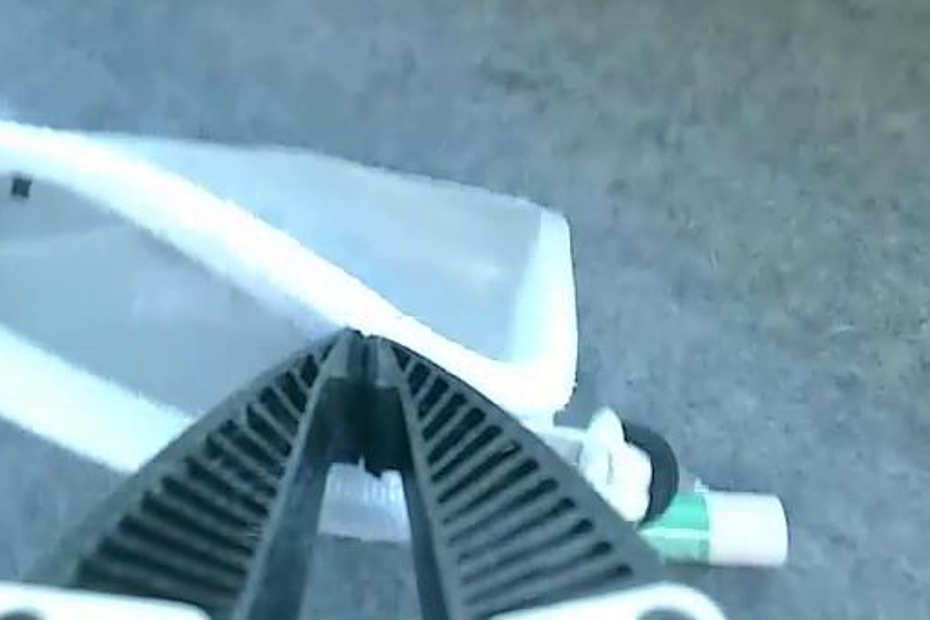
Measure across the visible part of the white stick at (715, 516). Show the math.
Physical size ≈ 1.9 cm
Endpoints: (712, 563), (717, 491)
Size in the image = √((717 − 712)² + (563 − 491)²) = 72 px
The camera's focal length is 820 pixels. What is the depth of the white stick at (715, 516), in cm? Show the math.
Distance = focal length × physical size ÷ size in the image = 820 × 1.9 ÷ 72 = 21.6 cm
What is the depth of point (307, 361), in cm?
12.6
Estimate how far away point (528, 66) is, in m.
0.312
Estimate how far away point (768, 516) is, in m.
0.227
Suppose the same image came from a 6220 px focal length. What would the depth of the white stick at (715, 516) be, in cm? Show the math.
Distance = focal length × physical size ÷ size in the image = 6220 × 1.9 ÷ 72 = 164.1 cm
